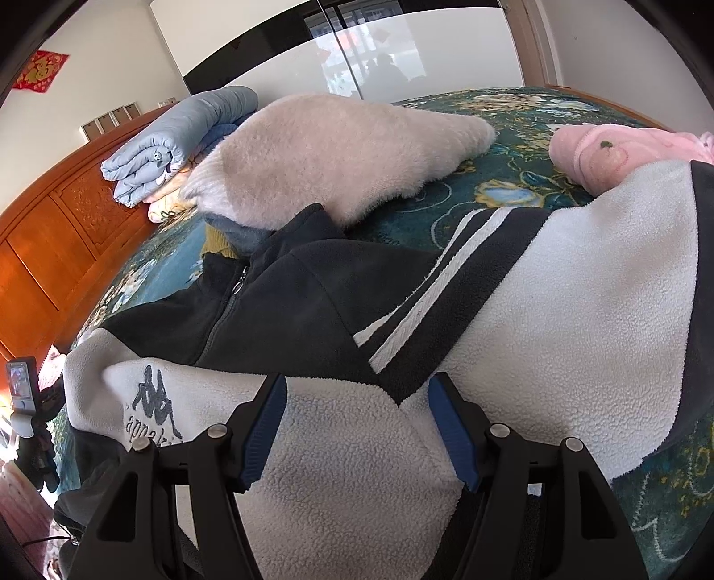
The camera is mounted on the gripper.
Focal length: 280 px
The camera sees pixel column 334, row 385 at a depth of 13 cm.
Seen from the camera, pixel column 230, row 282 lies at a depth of 28 cm.
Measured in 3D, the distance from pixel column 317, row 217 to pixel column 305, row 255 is 4 cm.
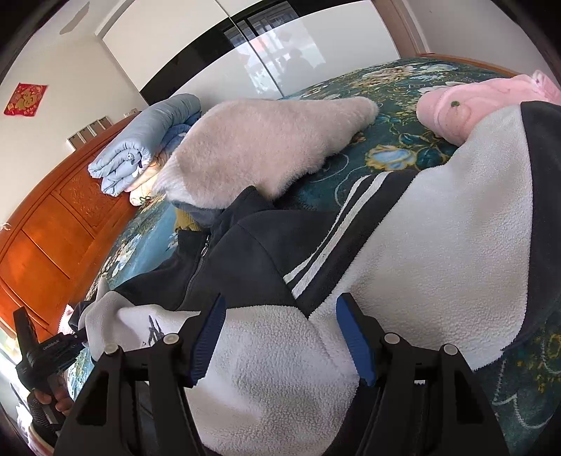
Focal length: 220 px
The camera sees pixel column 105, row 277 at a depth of 64 cm.
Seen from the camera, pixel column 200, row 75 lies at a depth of 128 cm.
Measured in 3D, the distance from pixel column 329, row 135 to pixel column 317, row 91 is 85 cm.
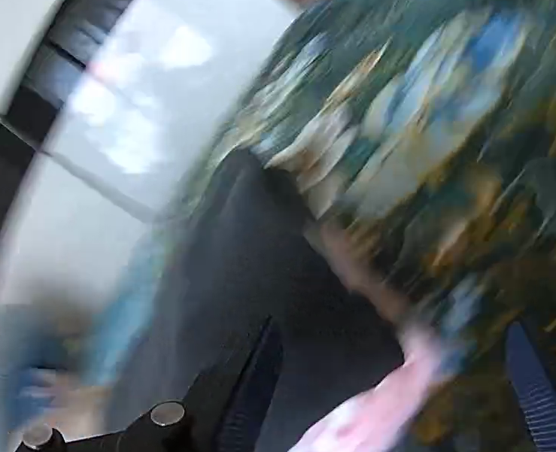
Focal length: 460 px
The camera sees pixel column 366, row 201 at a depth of 36 cm.
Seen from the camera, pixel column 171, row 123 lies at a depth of 181 cm.
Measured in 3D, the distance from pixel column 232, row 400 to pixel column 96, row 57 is 189 cm.
